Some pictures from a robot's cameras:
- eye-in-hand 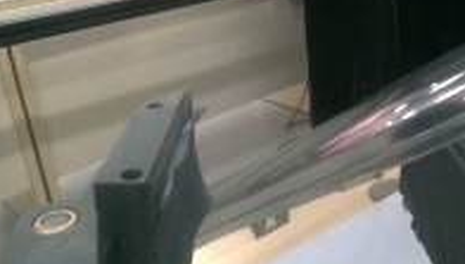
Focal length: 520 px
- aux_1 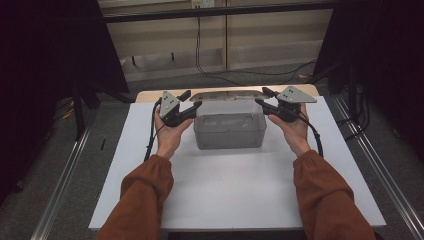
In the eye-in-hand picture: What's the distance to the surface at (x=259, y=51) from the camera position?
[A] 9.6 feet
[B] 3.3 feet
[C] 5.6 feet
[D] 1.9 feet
C
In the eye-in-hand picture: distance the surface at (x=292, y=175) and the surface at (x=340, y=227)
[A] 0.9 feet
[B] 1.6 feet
A
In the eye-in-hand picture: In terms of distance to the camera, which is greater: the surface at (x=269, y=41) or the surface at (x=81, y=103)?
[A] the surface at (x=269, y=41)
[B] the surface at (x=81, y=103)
A
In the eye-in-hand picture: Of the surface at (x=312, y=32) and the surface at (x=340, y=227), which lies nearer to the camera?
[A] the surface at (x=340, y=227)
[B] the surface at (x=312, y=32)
A
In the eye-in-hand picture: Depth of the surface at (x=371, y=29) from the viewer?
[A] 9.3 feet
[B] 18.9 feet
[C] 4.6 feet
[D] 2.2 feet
C
